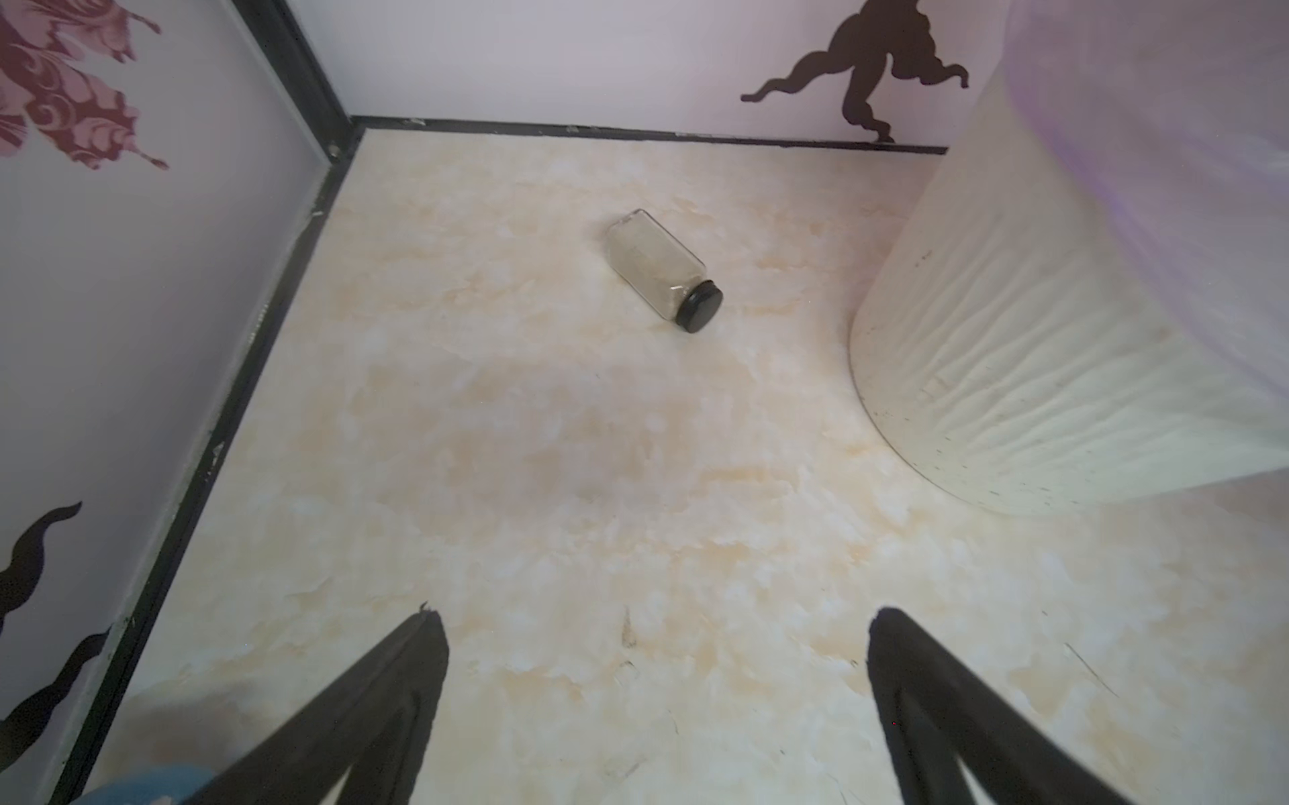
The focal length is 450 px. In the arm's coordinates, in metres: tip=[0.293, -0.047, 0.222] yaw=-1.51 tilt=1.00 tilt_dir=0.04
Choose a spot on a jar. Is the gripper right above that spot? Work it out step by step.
Jar: at (664, 276)
Going straight down, the gripper lands at: (636, 659)
Offset right in the picture ≈ 0.017 m
Offset up in the picture ≈ 0.249 m
Picture right, in the arm's axes = (cos(yaw), sin(yaw)) = (cos(-1.51), sin(-1.51)) = (0.061, -0.998)
Picture up, in the arm's axes = (-sin(yaw), cos(yaw)) = (0.998, 0.061)
Move = offset right · picture right + offset up · picture up = 0.017 · (0.061, -0.998) + 0.249 · (0.998, 0.061) = (0.250, -0.002) m
Goal = tip + move = (0.293, -0.047) + (0.250, -0.002) = (0.543, -0.049) m
Length of the move = √(0.250² + (-0.002)²) = 0.250 m
Lined up (within 0.02 m)? 0.250 ≥ 0.02, so no
